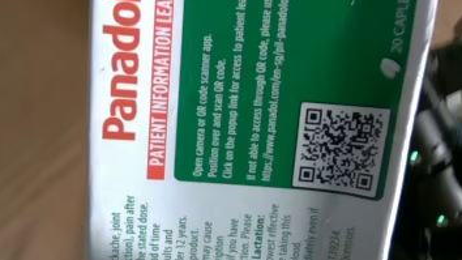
Estimate the QR code at 341,140's real width, not how big it looks in the image. Answer in cm. roughly 1.3 cm
What is the distance between the camera and the QR code at 341,140, in cm? Approximately 6.3 cm.
